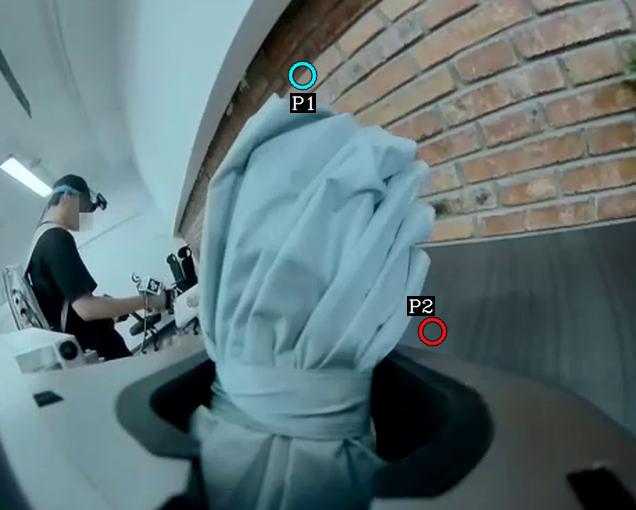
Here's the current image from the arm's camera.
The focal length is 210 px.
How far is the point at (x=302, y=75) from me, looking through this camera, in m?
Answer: roughly 0.447 m
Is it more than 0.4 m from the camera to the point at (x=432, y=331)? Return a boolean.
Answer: false
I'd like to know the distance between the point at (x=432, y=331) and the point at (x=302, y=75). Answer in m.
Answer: roughly 0.651 m
